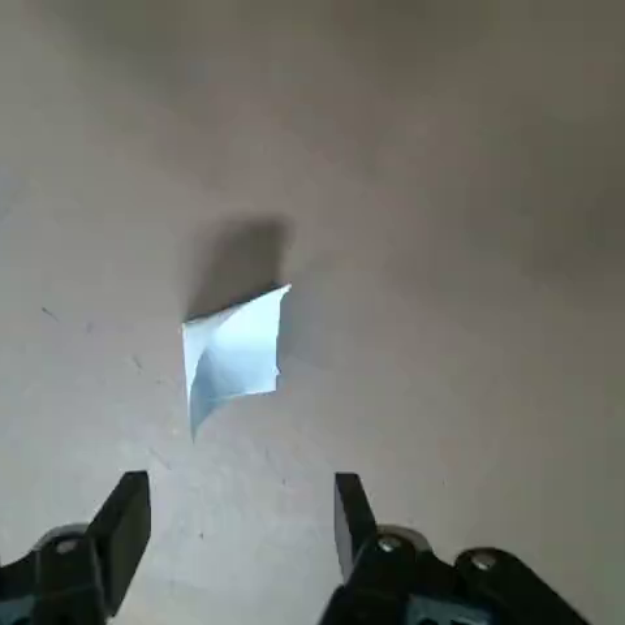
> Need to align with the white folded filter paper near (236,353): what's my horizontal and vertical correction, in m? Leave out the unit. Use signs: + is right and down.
[-0.009, -0.027]
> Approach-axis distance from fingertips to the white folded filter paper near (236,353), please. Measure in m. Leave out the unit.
0.083
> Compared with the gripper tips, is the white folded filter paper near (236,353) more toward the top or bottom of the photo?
top
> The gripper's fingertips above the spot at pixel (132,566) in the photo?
yes
